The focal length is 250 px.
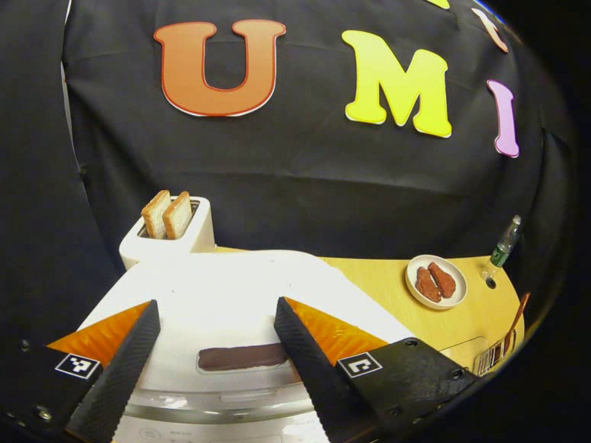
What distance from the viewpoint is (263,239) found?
2.135 ft

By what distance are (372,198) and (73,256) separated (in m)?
0.836

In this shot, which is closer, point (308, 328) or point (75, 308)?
point (308, 328)

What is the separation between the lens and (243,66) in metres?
0.423

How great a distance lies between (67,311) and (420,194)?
1101mm

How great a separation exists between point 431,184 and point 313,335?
0.655m

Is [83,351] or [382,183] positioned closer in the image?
[83,351]

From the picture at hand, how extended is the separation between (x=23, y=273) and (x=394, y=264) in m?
0.947

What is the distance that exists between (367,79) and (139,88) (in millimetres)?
535

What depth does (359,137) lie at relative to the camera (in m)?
0.546

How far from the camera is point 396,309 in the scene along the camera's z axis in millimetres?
452

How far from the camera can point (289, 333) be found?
0.132 m

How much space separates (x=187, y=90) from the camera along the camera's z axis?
0.421m

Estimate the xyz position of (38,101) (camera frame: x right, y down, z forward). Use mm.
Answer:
(-542, -308, 238)

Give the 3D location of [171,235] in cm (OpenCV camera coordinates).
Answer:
(-18.1, 2.5, 32.6)

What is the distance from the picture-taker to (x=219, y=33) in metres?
0.363

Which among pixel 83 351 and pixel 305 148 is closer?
pixel 83 351

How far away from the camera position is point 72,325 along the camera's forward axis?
1.471ft

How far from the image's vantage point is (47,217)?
35.4 centimetres

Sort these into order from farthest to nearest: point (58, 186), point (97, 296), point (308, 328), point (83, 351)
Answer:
1. point (97, 296)
2. point (58, 186)
3. point (308, 328)
4. point (83, 351)

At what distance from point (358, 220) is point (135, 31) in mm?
796

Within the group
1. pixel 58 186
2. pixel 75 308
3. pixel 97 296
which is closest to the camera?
pixel 58 186

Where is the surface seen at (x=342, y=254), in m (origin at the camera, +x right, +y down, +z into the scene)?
(0.145, 0.110, 0.716)
